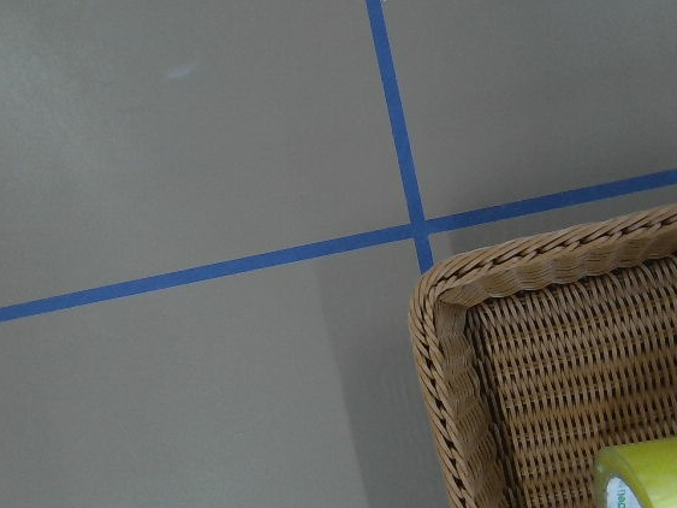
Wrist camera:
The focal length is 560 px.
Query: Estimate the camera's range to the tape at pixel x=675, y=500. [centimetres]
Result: Estimated at 26.4cm.
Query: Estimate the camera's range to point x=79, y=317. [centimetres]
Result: Estimated at 40.7cm.
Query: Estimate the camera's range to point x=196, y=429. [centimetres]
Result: Estimated at 39.8cm.
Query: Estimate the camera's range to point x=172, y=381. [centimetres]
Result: Estimated at 40.0cm.
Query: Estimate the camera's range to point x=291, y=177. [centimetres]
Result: Estimated at 39.3cm.
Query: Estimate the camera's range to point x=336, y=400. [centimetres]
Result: Estimated at 38.9cm.
